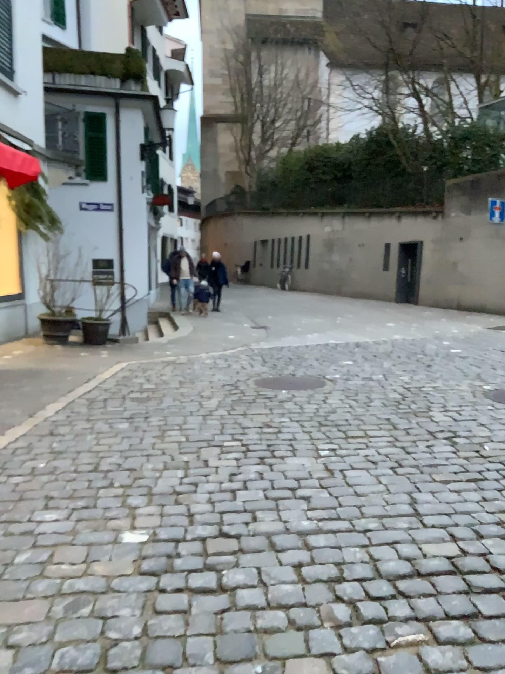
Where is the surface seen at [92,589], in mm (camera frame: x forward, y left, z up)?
(2182, 617, -1006)

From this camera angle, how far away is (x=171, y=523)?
8.90 ft

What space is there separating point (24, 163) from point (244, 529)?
254 centimetres

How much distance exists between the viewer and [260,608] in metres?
2.07

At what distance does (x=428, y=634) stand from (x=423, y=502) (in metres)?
1.04

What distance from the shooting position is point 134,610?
6.77ft

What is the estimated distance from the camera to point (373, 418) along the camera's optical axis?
447 cm

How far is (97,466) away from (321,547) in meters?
1.59

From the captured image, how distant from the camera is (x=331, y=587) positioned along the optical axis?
2.20m

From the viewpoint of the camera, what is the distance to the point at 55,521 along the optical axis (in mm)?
2732

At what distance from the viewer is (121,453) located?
3699 mm

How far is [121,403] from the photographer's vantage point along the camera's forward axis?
4918 mm

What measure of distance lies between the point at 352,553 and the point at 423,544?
333 mm

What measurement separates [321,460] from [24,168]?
2587 mm

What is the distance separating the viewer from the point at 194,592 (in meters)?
2.17

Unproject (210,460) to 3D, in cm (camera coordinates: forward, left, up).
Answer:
(356, 26, -83)

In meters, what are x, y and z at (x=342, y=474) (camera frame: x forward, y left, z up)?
(3.34, -0.54, -0.85)
